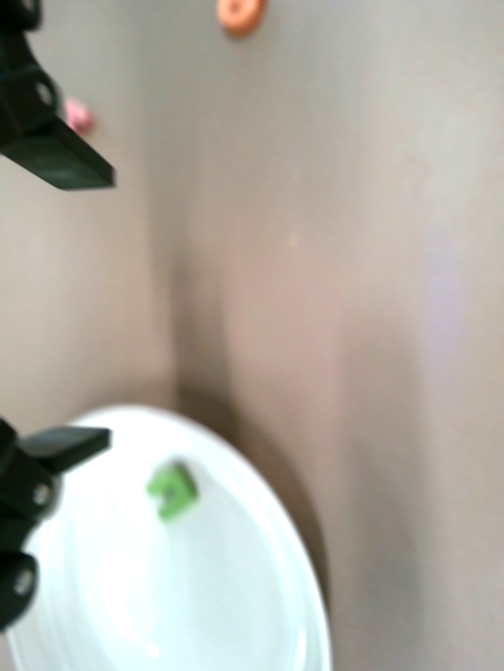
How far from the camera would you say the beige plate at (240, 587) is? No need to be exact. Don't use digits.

twenty centimetres

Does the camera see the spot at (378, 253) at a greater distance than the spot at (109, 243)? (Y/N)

N

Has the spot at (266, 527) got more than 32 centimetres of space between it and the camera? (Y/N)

N

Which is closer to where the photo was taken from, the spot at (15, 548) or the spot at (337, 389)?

the spot at (15, 548)

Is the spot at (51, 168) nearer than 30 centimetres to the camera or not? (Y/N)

Y

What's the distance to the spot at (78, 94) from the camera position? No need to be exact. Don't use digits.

twenty-seven centimetres

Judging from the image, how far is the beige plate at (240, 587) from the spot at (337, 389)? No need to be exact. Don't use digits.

eleven centimetres

